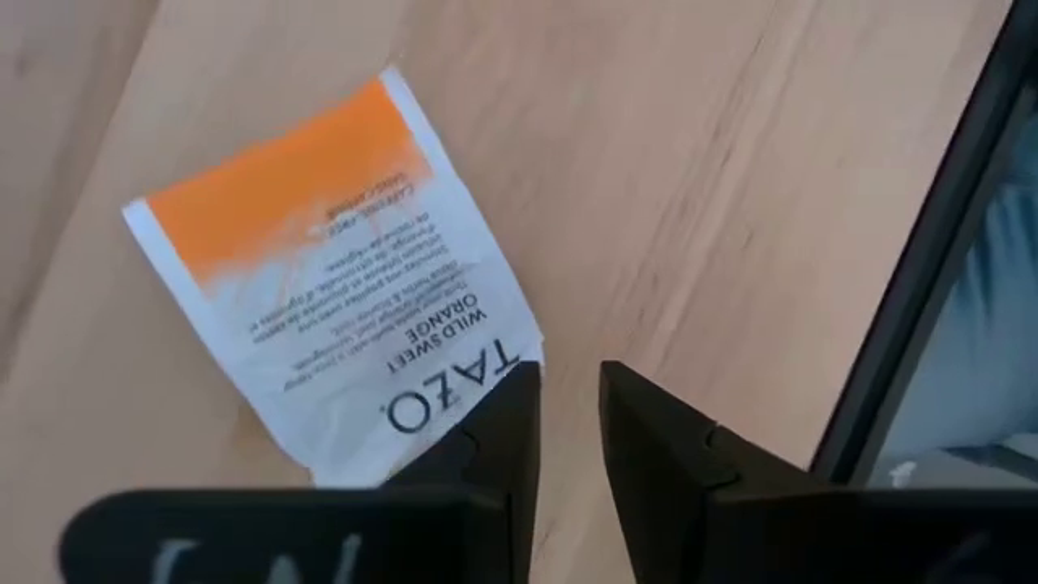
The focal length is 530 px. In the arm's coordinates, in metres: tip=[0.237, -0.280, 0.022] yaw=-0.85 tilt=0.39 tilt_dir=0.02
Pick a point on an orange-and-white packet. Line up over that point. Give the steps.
Orange-and-white packet: pixel (321, 250)
Spot straight below the gripper: (535, 364)
Error right in the image ≈ -0.051 m
Error up in the image ≈ 0.029 m
Image right, in the arm's axes = (cos(yaw), sin(yaw)) = (cos(-0.85), sin(-0.85)) = (0.660, -0.751)
Image up, in the arm's axes = (-sin(yaw), cos(yaw)) = (0.751, 0.660)
Move = error right × image right + error up × image up = -0.051 × (0.660, -0.751) + 0.029 × (0.751, 0.660) = (-0.012, 0.057) m
New position = tip + move = (0.237, -0.280) + (-0.012, 0.057) = (0.225, -0.223) m
Length of the move = √((-0.012)² + 0.057²) = 0.058 m
Lined up before the move (within 0.02 m)? 0.058 ≥ 0.02, so no
